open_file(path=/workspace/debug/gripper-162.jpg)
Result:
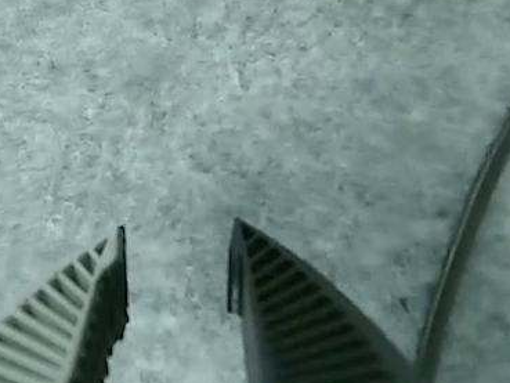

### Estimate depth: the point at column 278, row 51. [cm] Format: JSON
{"answer_cm": 18.2}

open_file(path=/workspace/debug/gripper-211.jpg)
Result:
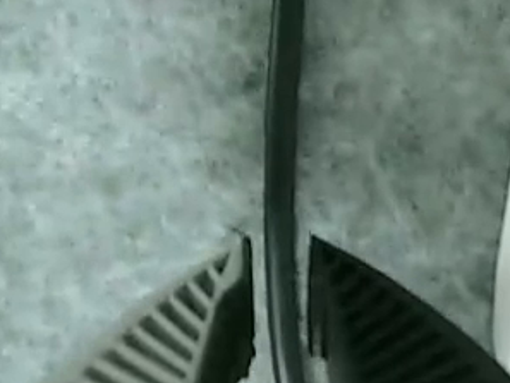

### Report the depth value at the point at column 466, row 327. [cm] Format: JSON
{"answer_cm": 14.4}

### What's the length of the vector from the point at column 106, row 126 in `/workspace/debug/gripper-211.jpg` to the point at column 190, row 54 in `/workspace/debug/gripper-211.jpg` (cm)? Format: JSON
{"answer_cm": 2.0}

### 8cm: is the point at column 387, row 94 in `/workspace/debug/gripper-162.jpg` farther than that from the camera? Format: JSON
{"answer": true}

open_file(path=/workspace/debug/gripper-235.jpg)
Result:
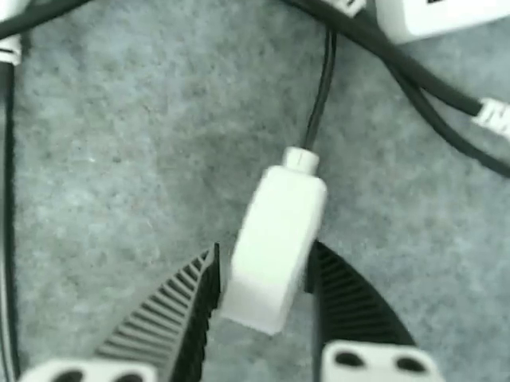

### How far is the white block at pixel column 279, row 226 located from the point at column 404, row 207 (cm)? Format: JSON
{"answer_cm": 5.7}

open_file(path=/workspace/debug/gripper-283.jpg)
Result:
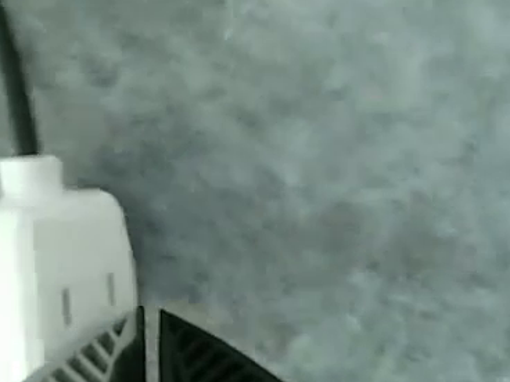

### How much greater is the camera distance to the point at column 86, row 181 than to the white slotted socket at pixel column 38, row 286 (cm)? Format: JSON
{"answer_cm": 2.1}

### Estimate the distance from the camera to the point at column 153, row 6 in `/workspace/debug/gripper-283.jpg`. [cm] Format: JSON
{"answer_cm": 12.1}

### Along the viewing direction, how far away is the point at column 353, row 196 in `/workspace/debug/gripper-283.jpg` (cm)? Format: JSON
{"answer_cm": 12.6}

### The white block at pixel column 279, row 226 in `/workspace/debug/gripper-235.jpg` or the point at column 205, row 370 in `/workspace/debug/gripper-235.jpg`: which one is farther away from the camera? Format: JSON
{"answer": "point at column 205, row 370 in `/workspace/debug/gripper-235.jpg`"}

